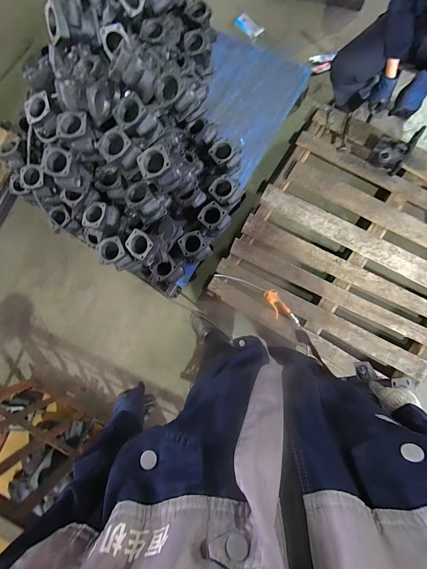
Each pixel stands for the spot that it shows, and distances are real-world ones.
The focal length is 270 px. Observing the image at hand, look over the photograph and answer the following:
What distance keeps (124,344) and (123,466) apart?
129.6 centimetres

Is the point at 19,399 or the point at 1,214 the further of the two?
the point at 1,214

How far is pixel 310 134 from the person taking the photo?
1273mm

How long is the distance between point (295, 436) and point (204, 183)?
1.21 m

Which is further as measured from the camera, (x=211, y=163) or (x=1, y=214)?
(x=1, y=214)

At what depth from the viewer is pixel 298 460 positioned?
21.4 cm

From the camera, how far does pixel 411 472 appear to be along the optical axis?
194 millimetres

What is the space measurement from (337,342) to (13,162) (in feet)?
5.26

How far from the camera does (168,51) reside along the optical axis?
110.0cm

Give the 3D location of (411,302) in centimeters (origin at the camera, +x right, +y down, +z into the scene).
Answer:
(83.0, 7.6, 115.0)

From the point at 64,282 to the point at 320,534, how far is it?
1634mm

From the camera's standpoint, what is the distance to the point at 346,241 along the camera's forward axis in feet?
3.97

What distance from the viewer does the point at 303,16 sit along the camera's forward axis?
4.730 feet

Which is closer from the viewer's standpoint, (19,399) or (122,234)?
(122,234)

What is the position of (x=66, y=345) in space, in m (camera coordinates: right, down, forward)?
(-0.802, 0.333, 1.492)

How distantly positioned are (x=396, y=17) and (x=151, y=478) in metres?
1.43

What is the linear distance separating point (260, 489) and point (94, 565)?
0.12 meters

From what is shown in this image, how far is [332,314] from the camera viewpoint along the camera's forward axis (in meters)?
1.21

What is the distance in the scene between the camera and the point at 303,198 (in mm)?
1282

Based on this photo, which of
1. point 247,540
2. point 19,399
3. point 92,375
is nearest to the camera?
point 247,540

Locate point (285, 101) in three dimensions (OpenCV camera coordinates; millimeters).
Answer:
(330, -843, 1261)

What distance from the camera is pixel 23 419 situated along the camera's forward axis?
3.940 ft

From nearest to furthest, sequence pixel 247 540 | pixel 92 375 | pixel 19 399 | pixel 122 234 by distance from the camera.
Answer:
pixel 247 540, pixel 122 234, pixel 19 399, pixel 92 375
